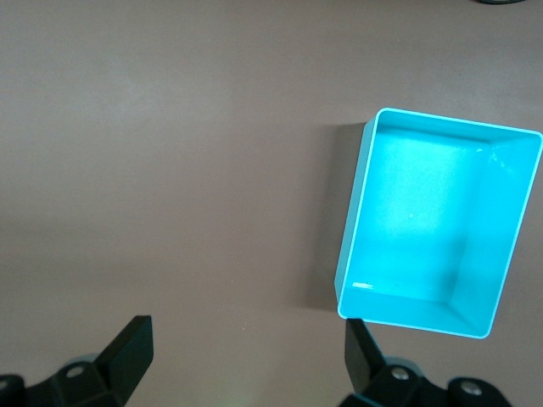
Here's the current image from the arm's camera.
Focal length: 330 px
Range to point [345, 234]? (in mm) roughly 549mm
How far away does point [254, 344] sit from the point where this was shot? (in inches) roughly 24.6in
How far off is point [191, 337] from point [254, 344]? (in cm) roughly 12.1cm
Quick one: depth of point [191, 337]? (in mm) roughly 625mm
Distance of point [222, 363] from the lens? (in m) roughly 0.632m
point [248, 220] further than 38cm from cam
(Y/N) Y
